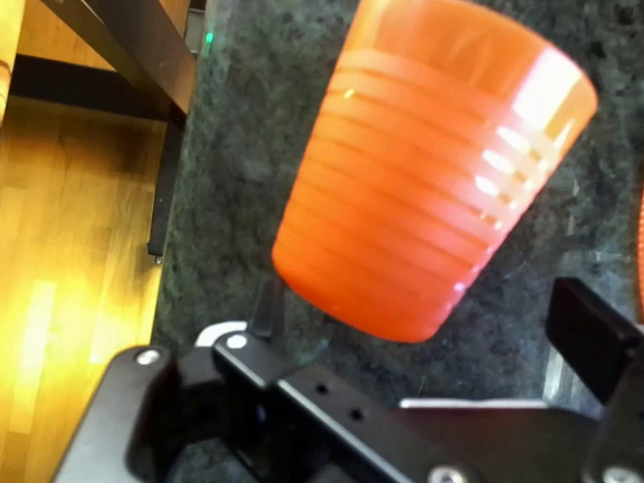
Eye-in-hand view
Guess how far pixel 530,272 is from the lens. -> approximately 18.8 cm
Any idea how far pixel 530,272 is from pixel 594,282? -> approximately 2.5 cm
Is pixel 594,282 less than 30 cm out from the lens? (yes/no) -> yes
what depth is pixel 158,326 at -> approximately 19.1 cm
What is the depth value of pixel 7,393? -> approximately 111.7 cm
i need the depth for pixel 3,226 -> approximately 112.0 cm
